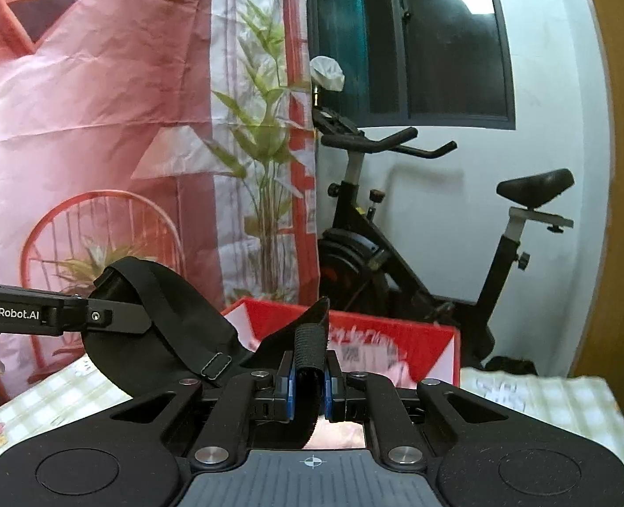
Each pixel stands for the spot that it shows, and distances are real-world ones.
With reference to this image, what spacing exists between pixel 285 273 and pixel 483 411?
3.347ft

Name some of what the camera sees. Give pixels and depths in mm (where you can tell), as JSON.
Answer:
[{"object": "ribbed strap", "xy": [310, 343]}, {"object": "red printed backdrop", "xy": [82, 127], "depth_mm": 535}]

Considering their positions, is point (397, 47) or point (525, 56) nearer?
point (525, 56)

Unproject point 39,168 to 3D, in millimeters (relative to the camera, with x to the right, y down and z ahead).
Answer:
(-544, -187, 476)

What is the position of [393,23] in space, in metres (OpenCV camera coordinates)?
(0.402, -1.158, 1.311)

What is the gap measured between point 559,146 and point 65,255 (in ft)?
4.92

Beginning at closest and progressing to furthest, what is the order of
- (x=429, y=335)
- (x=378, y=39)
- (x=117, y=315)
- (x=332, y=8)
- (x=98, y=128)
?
(x=117, y=315) < (x=429, y=335) < (x=98, y=128) < (x=378, y=39) < (x=332, y=8)

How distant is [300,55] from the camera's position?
97.5 centimetres

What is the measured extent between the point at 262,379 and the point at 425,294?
89.2cm

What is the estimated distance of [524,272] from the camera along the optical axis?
3.523 feet

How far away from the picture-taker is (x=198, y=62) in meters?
0.72

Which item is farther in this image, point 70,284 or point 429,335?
point 70,284

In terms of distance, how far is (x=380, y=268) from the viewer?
1160mm

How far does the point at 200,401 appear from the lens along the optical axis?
0.261 feet

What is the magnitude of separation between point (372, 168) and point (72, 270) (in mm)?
1239

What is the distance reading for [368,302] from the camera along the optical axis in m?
1.21

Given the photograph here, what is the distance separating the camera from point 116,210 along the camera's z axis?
24.92 inches

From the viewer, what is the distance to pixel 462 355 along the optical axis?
1005 millimetres
